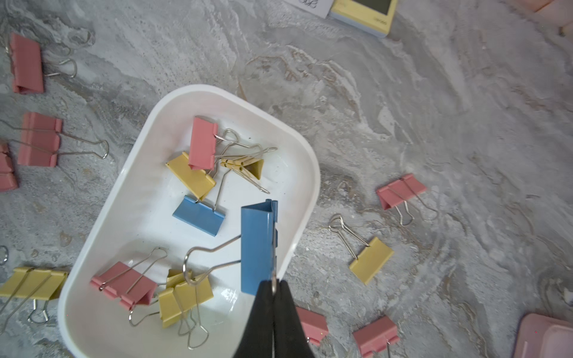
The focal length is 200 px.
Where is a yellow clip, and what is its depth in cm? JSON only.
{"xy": [200, 183], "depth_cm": 21.6}
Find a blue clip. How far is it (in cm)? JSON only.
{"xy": [194, 213], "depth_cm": 22.2}
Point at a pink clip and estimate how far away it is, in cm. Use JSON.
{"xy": [379, 333], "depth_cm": 24.3}
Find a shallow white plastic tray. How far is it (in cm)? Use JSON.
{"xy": [136, 225], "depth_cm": 21.6}
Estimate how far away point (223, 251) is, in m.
0.237
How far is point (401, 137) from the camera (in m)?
0.262
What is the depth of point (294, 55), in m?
0.248
